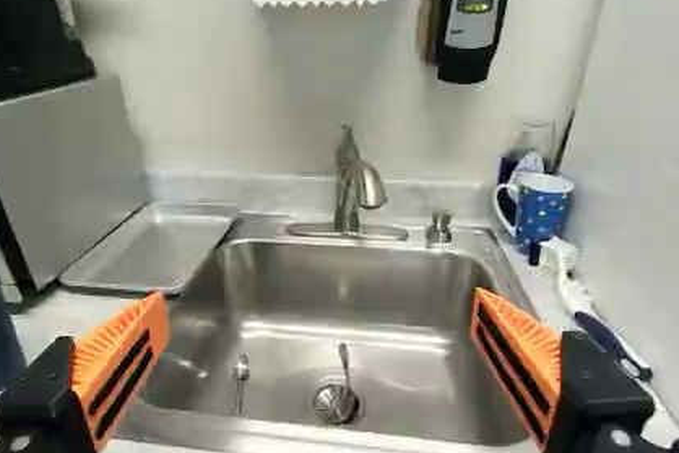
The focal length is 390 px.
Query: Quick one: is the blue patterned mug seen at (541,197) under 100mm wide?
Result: no
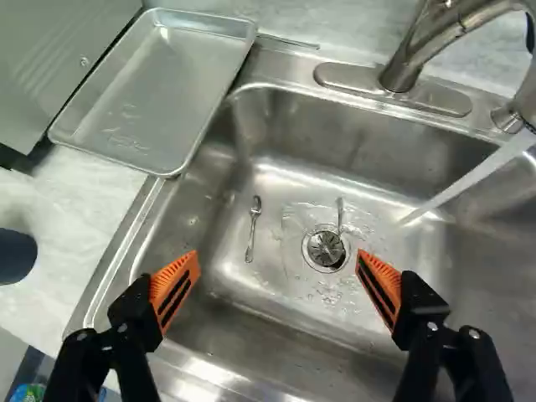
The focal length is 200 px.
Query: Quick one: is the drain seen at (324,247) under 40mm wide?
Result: no
